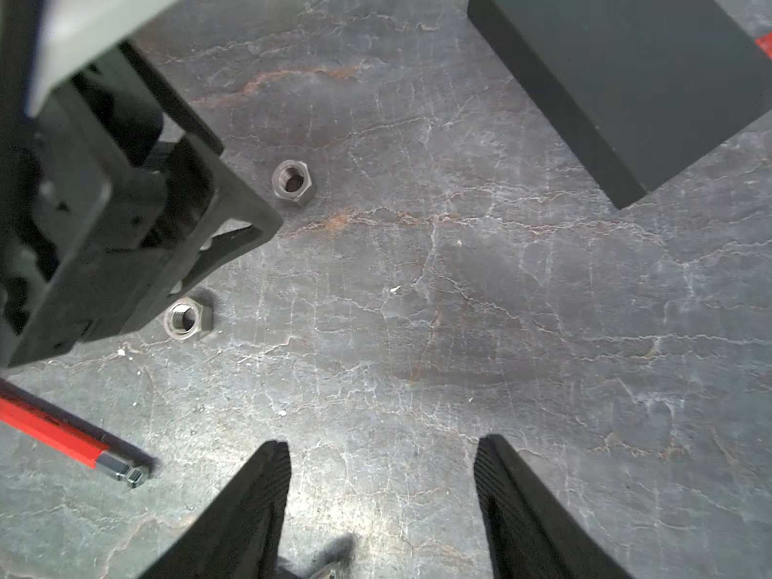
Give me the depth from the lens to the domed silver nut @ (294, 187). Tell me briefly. 21.3 cm or so.
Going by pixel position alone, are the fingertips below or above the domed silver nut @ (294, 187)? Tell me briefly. The fingertips appear below the domed silver nut @ (294, 187) in the picture.
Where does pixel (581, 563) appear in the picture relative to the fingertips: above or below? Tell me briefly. In the picture, pixel (581, 563) is below the fingertips.
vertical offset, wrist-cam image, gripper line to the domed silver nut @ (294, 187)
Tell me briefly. 4.4 cm up relative to the gripper axis.
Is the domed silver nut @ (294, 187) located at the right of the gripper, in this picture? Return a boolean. false
